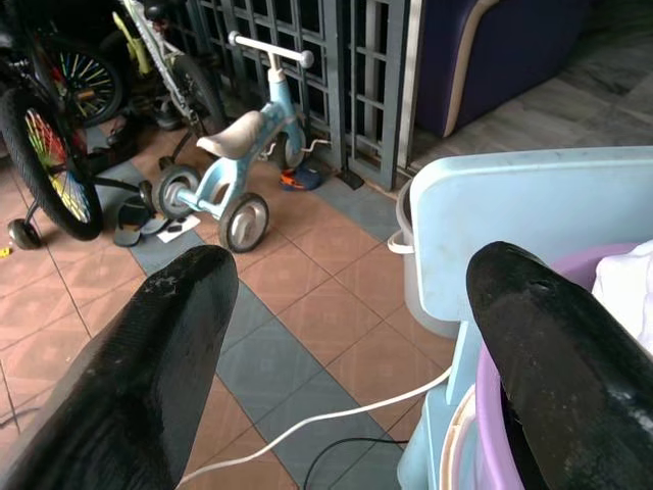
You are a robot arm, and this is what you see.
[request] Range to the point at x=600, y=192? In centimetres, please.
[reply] 35.5 cm
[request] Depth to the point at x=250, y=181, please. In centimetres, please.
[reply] 141.9 cm
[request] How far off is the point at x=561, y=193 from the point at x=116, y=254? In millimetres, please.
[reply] 1182 mm
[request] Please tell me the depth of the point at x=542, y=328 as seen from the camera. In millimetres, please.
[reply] 71 mm
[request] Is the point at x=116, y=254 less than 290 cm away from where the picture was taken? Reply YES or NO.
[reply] YES
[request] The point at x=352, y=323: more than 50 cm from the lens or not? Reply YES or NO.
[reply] YES
